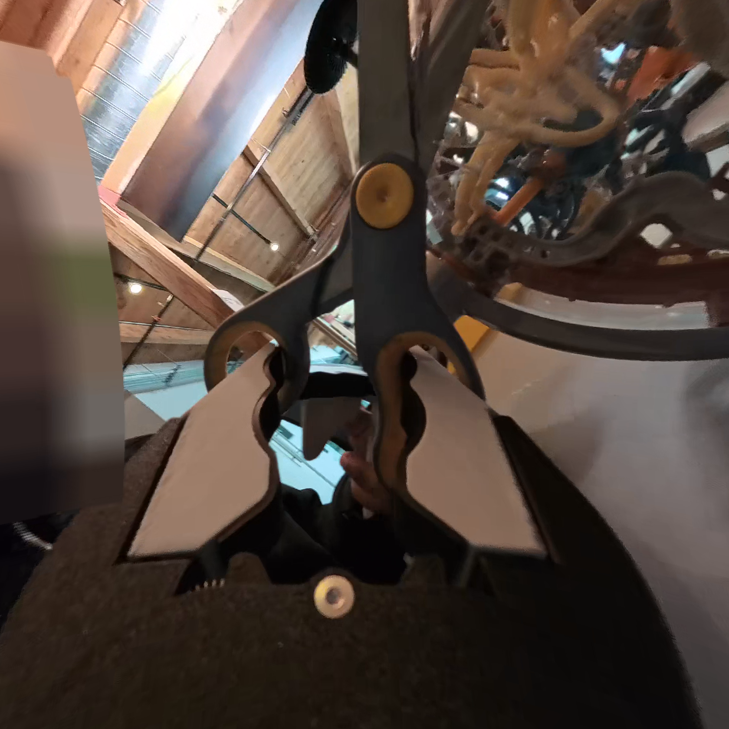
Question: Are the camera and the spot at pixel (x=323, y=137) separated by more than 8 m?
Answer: No

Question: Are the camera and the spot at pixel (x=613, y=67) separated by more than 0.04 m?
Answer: Yes

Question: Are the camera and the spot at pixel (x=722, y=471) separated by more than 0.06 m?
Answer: Yes

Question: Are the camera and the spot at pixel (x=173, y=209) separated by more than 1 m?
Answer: Yes

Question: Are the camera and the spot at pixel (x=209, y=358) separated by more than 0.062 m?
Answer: Yes

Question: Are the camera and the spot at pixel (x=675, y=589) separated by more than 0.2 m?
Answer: No

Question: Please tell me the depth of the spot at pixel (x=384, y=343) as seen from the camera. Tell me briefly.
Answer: Relative to the camera, the spot at pixel (x=384, y=343) sits at a depth of 0.115 m.

